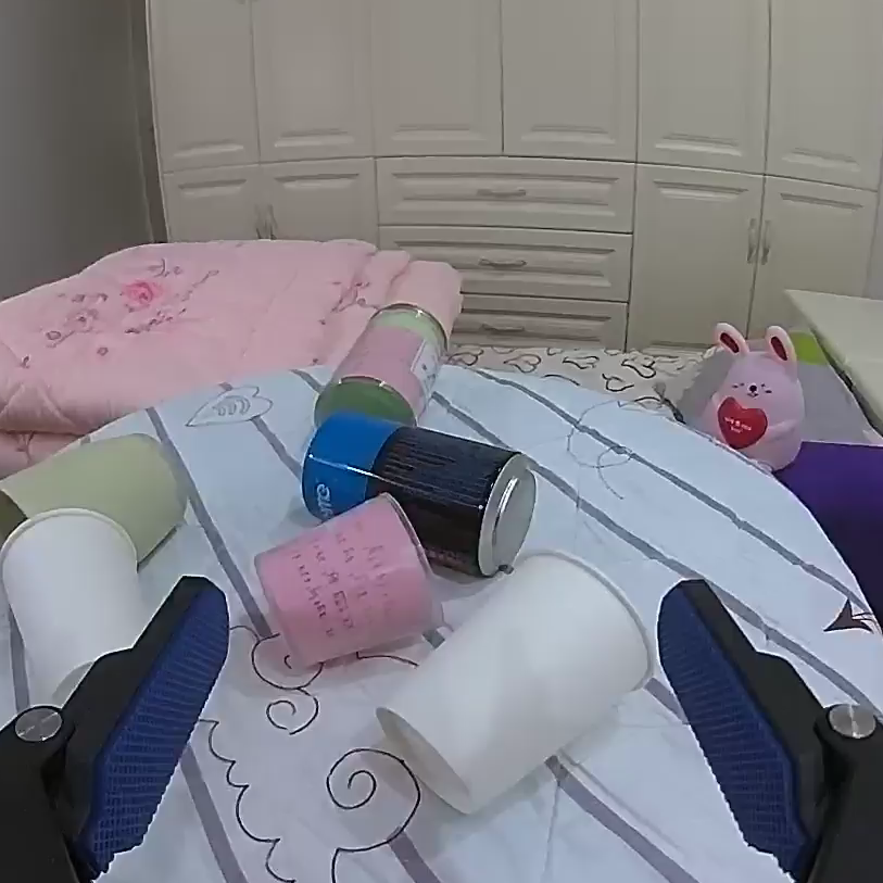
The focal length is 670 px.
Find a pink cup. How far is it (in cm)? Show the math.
Location: (352, 583)
Edges: (273, 616), (422, 555)
Size in the image = sqrt((422 - 273)**2 + (616 - 555)**2) = 161 px
Physical size ~ 6.7 cm
Depth = focal length * physical size / size in the image = 670 * 6.7 / 161 = 27.9 cm
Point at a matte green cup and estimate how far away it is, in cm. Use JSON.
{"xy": [123, 476], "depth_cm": 32.6}
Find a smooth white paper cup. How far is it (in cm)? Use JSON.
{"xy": [533, 672], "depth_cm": 21.8}
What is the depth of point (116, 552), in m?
0.276
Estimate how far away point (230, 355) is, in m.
1.044
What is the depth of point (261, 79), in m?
1.888
